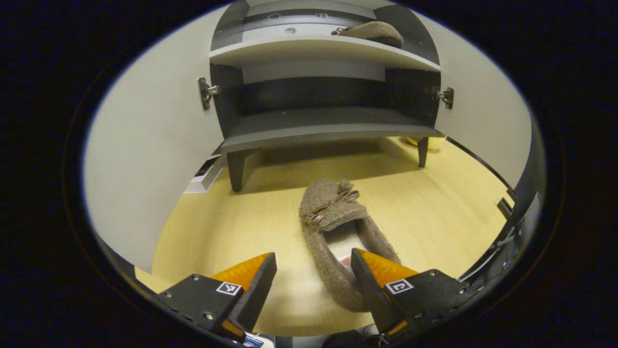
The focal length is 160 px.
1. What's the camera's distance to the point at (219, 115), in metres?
About 0.229 metres
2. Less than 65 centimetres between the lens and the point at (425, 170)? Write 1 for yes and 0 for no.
1
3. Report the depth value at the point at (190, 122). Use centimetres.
About 15.1 centimetres
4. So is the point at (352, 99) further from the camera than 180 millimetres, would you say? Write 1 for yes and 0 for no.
1
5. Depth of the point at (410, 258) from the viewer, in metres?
About 0.164 metres
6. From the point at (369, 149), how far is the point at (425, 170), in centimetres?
About 18.5 centimetres
